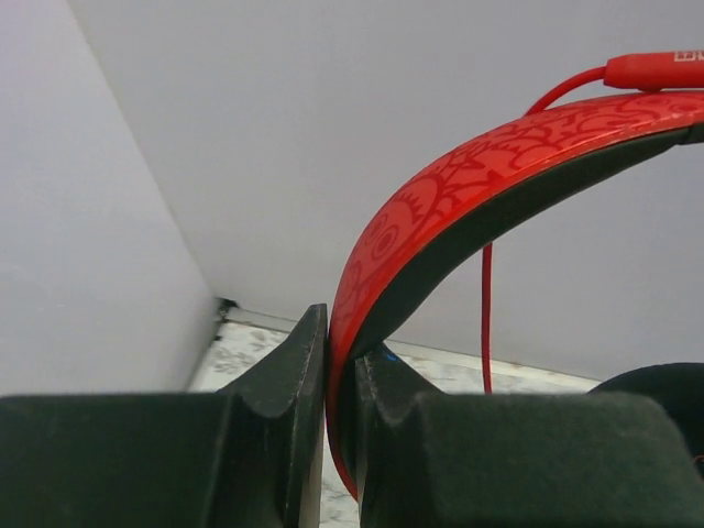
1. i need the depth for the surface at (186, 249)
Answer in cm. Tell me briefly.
Looks like 55.8 cm.
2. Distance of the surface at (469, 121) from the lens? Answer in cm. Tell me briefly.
Maybe 33.9 cm.
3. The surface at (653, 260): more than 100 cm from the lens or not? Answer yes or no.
No
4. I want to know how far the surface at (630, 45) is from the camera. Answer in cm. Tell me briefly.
Approximately 27.2 cm.
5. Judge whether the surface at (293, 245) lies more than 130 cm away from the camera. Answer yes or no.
No
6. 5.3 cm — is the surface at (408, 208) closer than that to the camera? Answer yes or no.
No
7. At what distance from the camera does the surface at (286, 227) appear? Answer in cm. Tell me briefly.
Depth: 48.7 cm.
